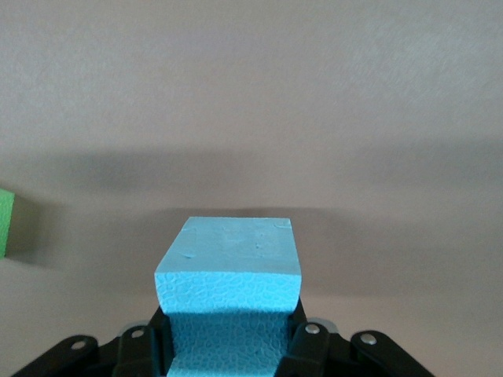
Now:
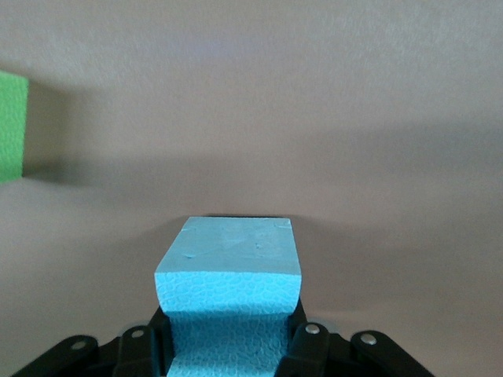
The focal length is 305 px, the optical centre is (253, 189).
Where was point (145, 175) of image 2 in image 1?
[92, 264]
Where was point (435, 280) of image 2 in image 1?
hidden
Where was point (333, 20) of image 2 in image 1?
[225, 175]
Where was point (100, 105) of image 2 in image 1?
[62, 214]
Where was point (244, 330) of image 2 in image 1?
moved
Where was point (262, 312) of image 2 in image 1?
moved
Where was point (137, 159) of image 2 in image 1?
[86, 252]
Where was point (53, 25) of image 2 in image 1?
[33, 161]
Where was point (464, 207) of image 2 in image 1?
[324, 308]
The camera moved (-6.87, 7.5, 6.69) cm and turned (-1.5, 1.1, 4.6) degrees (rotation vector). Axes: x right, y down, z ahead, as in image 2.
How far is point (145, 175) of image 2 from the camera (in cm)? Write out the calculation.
Same point in image 1: (92, 264)
Lens distortion: small
Without the rotation = (92, 264) rotated by (1.5, -1.1, -4.6) degrees = (92, 269)
Parallax in y = 269 − 175 = 94 px
Pixels from centre = 269 − 189 = 80 px
Depth = (focal length × move down − pixels from centre × move ahead) ÷ parallax = (305 × 7.5 − 80 × 6.69) ÷ 94 = (2287.5 − 535.2) ÷ 94 = 1752.3 ÷ 94 = 18.6 cm
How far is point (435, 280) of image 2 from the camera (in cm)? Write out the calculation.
Same point in image 1: hidden, so can't triangulate
Depth by eye ≈ 19.8 cm
